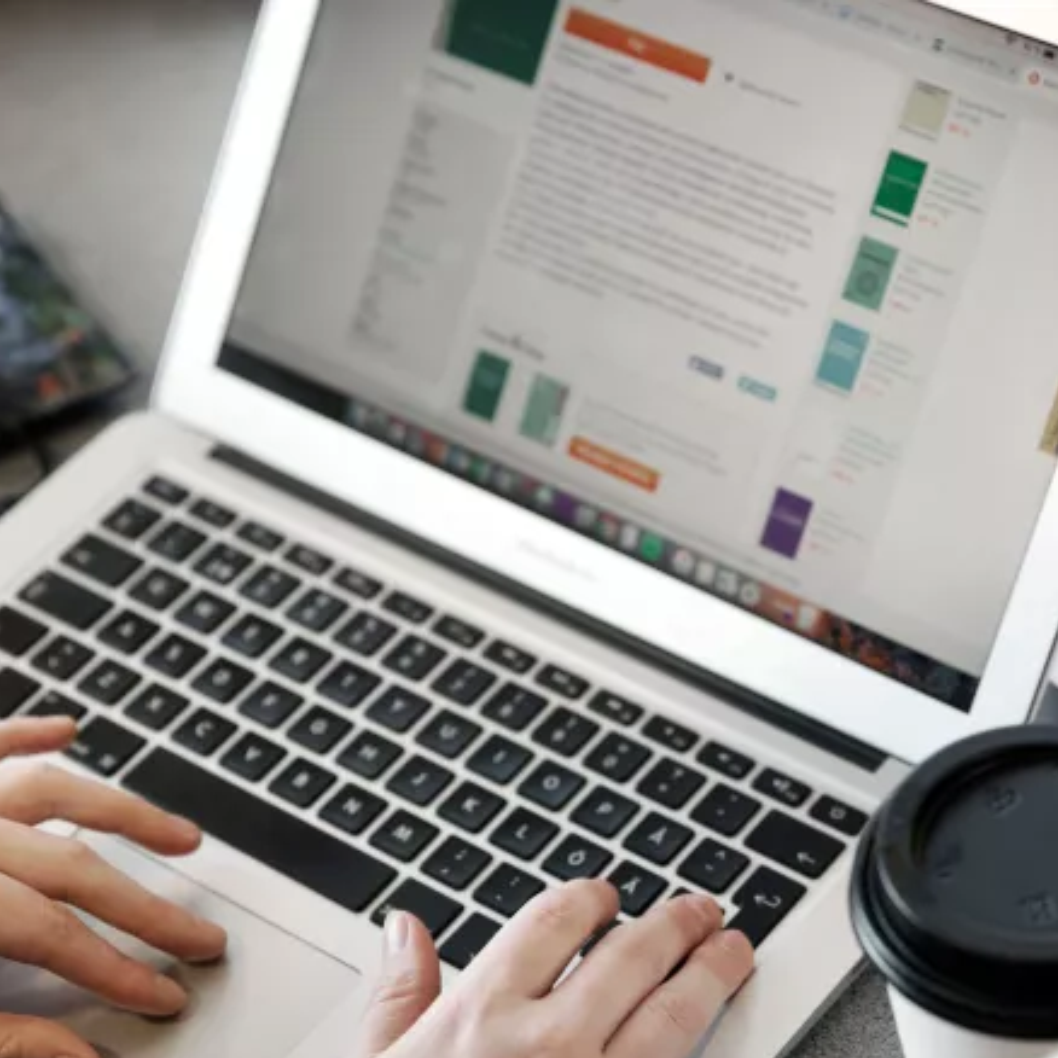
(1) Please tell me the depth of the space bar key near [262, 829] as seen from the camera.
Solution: around 90.7 centimeters
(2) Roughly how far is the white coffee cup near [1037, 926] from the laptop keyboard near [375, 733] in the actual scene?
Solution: around 26.8 centimeters
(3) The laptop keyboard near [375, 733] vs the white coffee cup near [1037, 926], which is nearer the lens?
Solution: the white coffee cup
